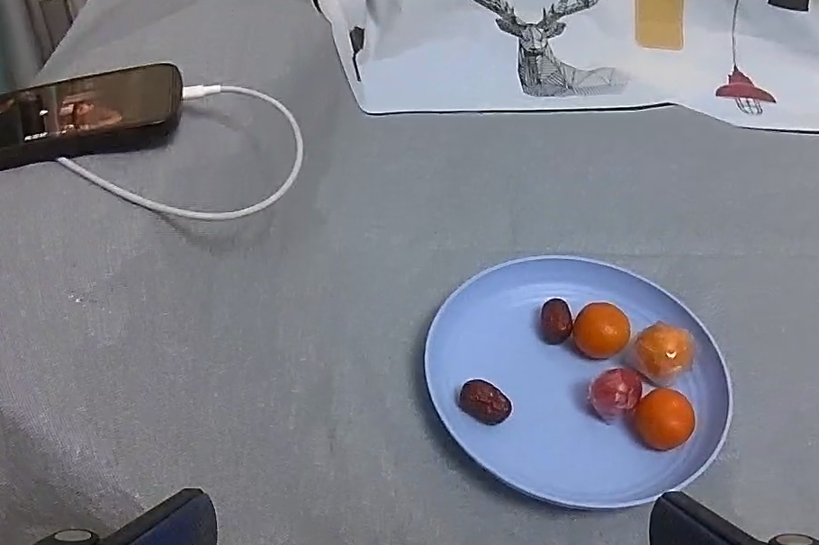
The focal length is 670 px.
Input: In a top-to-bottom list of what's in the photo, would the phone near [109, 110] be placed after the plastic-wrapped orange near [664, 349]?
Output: no
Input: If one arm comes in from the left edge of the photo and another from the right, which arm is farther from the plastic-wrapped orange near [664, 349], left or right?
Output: left
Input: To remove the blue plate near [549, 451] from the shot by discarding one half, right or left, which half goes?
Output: right
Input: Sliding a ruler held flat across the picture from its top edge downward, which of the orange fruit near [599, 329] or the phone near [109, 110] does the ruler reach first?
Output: the phone
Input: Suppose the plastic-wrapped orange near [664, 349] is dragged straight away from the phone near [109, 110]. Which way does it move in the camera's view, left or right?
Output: right
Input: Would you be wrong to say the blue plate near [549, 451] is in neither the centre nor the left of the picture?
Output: no
